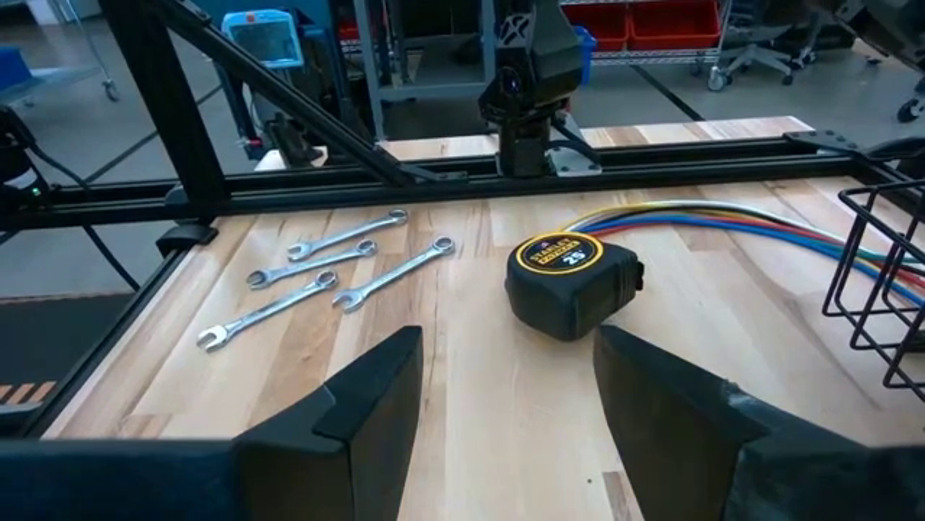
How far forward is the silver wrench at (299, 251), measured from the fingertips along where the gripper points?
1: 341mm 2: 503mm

1

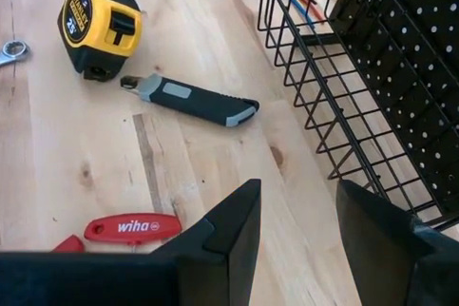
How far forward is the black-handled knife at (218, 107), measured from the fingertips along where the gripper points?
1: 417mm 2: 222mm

2

